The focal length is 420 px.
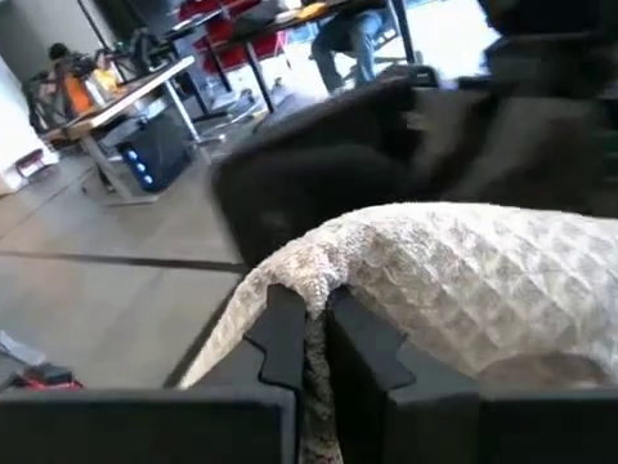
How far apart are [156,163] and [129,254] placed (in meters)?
1.124

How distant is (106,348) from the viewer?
2.268 m

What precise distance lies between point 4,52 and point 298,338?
6813 millimetres

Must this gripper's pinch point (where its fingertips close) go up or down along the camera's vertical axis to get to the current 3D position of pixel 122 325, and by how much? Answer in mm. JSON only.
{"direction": "down", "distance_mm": 535}

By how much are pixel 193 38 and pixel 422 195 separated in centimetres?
496.9

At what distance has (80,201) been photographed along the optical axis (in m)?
4.613

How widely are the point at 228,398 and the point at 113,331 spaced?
2.670 meters

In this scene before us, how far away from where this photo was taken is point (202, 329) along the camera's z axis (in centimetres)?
209.8

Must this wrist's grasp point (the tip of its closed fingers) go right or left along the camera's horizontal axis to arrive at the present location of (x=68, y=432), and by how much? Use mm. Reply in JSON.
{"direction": "left", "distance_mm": 21}

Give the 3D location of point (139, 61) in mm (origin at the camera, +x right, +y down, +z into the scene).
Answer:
(-1728, -1741, 4119)

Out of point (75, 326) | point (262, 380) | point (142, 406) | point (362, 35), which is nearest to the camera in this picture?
point (142, 406)

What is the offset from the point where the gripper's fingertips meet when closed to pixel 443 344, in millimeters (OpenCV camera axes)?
(33, 9, 1)

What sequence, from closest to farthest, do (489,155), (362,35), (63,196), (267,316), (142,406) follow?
1. (142,406)
2. (267,316)
3. (489,155)
4. (362,35)
5. (63,196)

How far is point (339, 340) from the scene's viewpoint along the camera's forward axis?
0.259 feet

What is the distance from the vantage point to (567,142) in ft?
0.473

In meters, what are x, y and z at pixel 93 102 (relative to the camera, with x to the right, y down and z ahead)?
(-2.012, -1.209, 3.731)

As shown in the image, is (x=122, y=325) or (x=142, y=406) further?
(x=122, y=325)

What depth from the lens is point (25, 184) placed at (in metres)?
5.715

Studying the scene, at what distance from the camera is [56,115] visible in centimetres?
396.4

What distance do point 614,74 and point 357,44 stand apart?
134.16 inches

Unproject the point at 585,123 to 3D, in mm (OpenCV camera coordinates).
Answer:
(88, -35, 140)

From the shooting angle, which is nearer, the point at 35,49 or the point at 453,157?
the point at 453,157

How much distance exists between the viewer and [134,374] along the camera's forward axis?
200.8 cm

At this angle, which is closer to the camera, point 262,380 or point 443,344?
point 262,380

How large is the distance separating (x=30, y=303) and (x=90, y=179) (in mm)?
2399

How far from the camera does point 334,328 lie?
0.083 meters

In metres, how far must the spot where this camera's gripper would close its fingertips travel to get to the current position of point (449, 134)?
0.094
